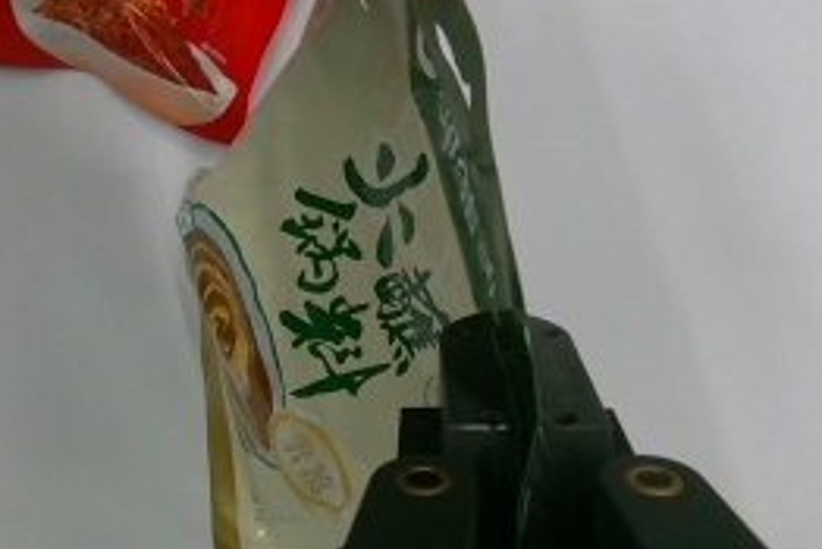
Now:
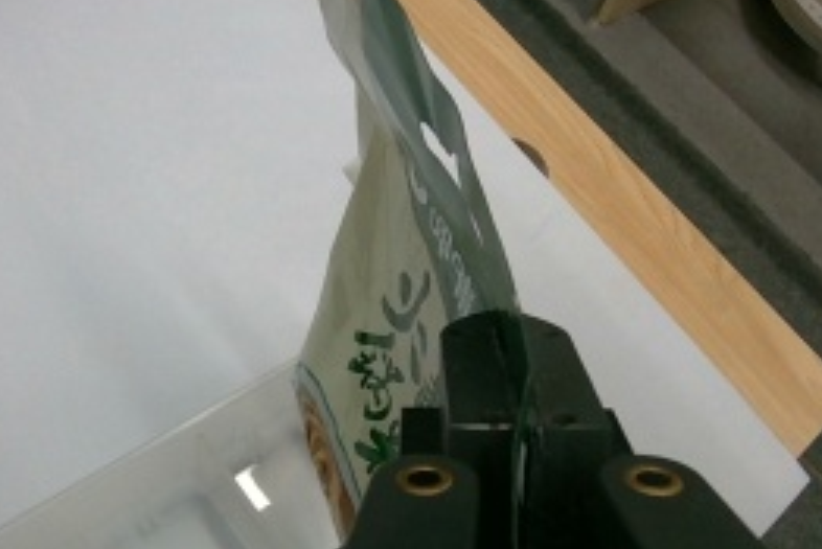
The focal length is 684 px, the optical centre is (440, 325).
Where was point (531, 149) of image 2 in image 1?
out of view
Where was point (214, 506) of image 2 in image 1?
out of view
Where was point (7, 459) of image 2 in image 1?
out of view
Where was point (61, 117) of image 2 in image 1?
[649, 352]
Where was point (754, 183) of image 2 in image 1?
out of view
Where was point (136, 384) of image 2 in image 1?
out of view
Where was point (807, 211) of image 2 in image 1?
out of view
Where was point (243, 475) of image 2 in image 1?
out of view
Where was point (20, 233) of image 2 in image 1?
out of view
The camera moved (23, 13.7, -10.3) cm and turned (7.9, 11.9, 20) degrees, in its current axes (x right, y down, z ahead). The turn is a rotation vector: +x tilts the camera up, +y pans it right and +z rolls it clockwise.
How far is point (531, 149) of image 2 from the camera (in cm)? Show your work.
In image 1: out of view, so can't triangulate
Depth ≈ 46.4 cm
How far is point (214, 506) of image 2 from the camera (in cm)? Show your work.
In image 1: out of view, so can't triangulate
Depth ≈ 28.8 cm
